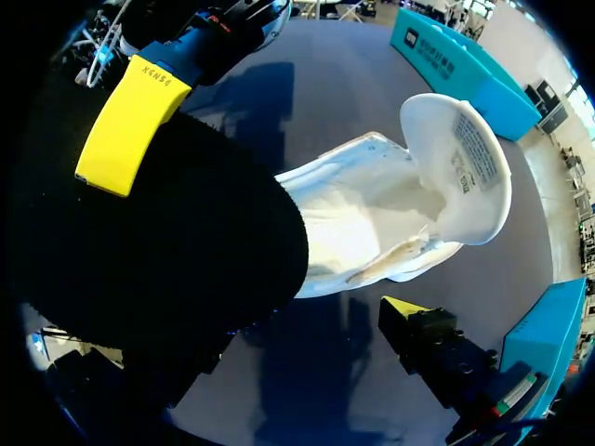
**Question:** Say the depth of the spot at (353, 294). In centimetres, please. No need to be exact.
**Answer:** Relative to the camera, the spot at (353, 294) sits at a depth of 19 cm.

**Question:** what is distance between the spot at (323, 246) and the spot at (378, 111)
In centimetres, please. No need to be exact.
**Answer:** Measured in 3D, the distance from the spot at (323, 246) to the spot at (378, 111) is 24 cm.

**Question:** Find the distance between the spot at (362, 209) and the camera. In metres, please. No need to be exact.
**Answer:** From where the picture was taken, the spot at (362, 209) is about 0.17 m away.

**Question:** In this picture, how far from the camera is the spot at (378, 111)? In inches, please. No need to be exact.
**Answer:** The estimated depth of the spot at (378, 111) from the camera is 10 in.

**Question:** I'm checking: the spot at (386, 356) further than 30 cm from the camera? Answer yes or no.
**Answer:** No

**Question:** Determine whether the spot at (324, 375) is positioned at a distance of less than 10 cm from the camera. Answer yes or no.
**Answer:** No

